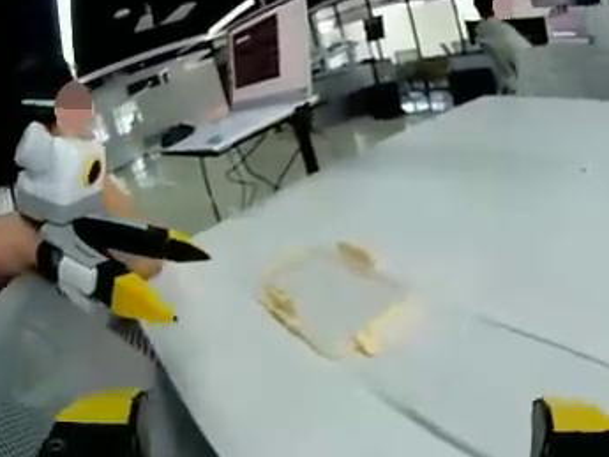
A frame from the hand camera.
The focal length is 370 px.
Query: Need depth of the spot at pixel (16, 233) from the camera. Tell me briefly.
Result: In camera coordinates, the spot at pixel (16, 233) has a depth of 24.1 cm.
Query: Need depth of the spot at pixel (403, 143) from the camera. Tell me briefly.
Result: In camera coordinates, the spot at pixel (403, 143) has a depth of 82.8 cm.
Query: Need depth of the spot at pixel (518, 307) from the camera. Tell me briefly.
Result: In camera coordinates, the spot at pixel (518, 307) has a depth of 27.7 cm.
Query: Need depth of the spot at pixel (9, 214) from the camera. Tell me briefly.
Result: In camera coordinates, the spot at pixel (9, 214) has a depth of 24.8 cm.
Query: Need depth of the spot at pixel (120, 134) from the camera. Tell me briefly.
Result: In camera coordinates, the spot at pixel (120, 134) has a depth of 417.9 cm.
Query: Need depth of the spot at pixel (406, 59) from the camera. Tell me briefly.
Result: In camera coordinates, the spot at pixel (406, 59) has a depth of 440.7 cm.
